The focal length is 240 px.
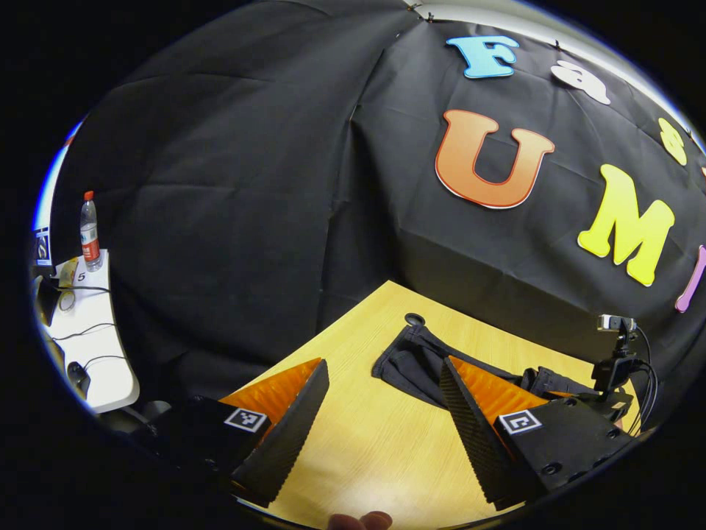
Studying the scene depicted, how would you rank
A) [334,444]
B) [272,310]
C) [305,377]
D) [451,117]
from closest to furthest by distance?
[305,377] < [334,444] < [451,117] < [272,310]

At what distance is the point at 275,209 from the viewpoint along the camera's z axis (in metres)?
0.619

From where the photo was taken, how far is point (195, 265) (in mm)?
554

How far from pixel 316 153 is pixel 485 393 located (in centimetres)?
69.2

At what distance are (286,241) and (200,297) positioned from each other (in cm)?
32.9

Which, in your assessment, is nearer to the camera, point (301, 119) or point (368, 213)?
point (301, 119)

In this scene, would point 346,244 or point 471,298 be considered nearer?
point 471,298

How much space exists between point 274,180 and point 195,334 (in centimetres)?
58.0

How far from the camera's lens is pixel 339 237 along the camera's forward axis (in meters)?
0.742

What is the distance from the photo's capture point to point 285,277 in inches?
28.40

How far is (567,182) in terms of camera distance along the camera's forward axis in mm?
367

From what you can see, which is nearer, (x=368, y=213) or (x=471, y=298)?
(x=471, y=298)

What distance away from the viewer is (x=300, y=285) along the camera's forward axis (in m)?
0.756

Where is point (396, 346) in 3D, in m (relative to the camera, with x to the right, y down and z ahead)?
(0.078, 0.176, 0.418)

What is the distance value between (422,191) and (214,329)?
78.9 centimetres

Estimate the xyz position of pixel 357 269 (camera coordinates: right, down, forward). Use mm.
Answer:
(13, 15, 765)

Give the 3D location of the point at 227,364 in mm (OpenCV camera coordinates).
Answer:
(-480, 401, 708)

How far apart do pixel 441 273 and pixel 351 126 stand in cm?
56.1

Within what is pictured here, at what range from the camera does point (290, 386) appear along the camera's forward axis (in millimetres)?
106

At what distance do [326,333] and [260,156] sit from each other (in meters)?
0.520

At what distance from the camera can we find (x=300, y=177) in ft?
2.005

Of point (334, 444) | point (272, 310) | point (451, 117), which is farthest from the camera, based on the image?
point (272, 310)

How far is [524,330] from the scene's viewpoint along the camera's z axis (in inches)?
20.29
